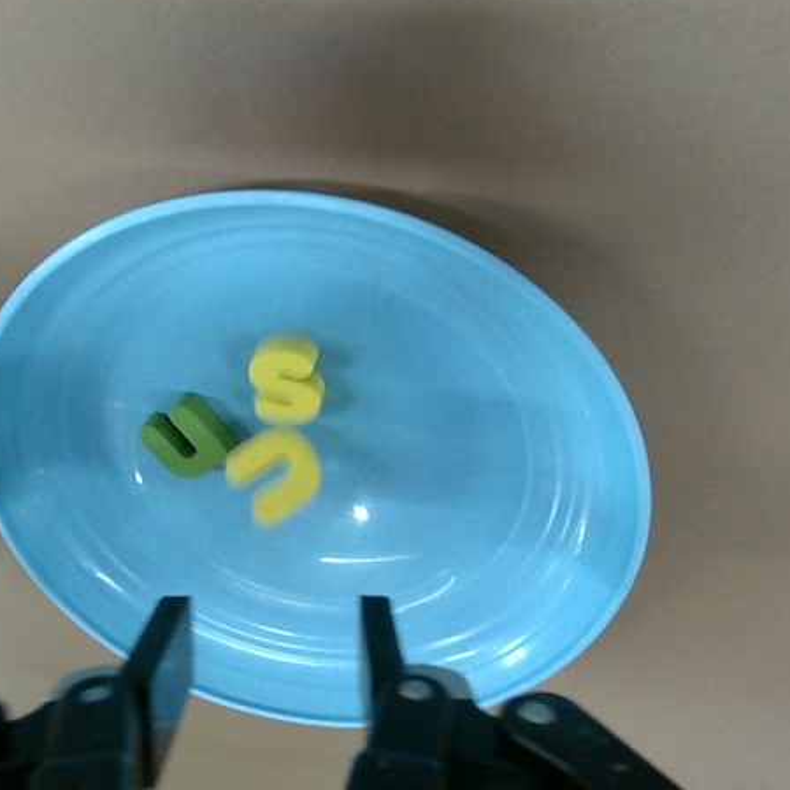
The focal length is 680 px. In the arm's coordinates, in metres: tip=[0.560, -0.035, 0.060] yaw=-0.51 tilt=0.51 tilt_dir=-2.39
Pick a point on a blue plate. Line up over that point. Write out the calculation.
Blue plate: pixel (522, 473)
Going straight down, the gripper lands at: (312, 477)
Offset right in the image ~ 0.062 m
Offset up in the image ~ 0.008 m
Image right, in the arm's axes = (cos(yaw), sin(yaw)) = (cos(-0.51), sin(-0.51)) = (0.873, -0.488)
Image up, in the arm's axes = (-sin(yaw), cos(yaw)) = (0.488, 0.873)
Move = offset right * image right + offset up * image up = 0.062 * (0.873, -0.488) + 0.008 * (0.488, 0.873) = (0.058, -0.023) m
Goal = tip + move = (0.560, -0.035) + (0.058, -0.023) = (0.618, -0.058) m
Length of the move = sqrt(0.058**2 + (-0.023)**2) = 0.062 m
Lined up already (within 0.02 m)? 0.062 >= 0.02, so no
